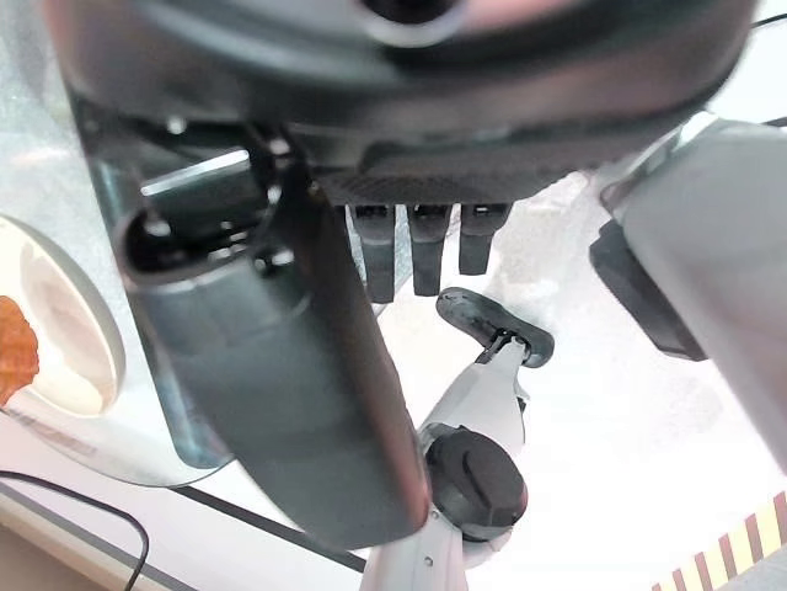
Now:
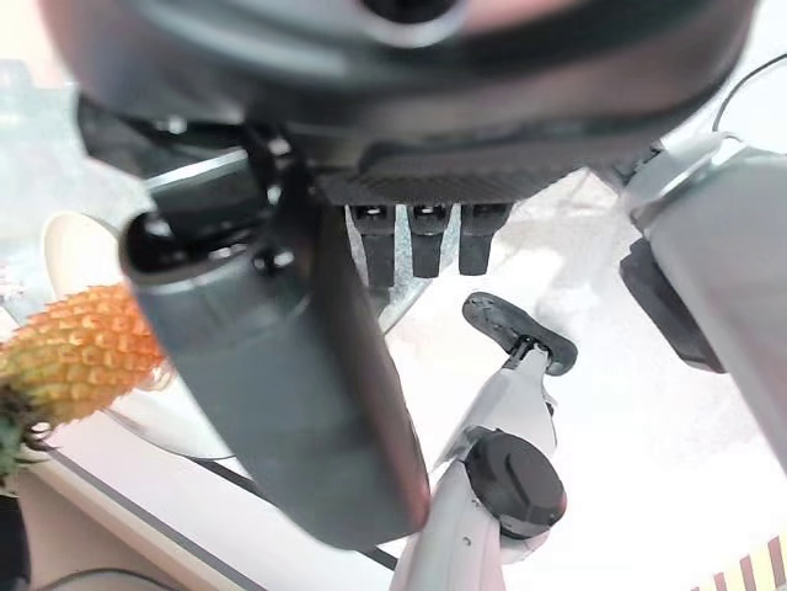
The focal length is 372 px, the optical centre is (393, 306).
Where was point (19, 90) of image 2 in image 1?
out of view
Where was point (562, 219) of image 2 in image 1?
[534, 209]
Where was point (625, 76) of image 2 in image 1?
on the gripper
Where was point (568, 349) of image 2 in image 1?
[546, 340]
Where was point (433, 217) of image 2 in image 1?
on the gripper
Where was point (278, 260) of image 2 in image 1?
on the gripper
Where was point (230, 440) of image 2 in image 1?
on the gripper
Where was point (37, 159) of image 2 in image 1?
out of view
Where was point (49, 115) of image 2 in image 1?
out of view
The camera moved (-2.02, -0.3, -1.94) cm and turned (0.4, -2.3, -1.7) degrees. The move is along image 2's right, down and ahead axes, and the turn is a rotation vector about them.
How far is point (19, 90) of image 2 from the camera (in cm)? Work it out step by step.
Match in image 1: out of view, so can't triangulate
Depth by eye: about 33.6 cm
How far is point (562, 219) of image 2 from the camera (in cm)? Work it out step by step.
Match in image 1: (534, 209)
Lens distortion: small
Without the rotation = (534, 209) rotated by (-0.4, 2.3, 1.7) degrees = (554, 215)
Disparity in x = 554 - 562 = -8 px, too small to triangulate
Depth by eye: about 57.9 cm
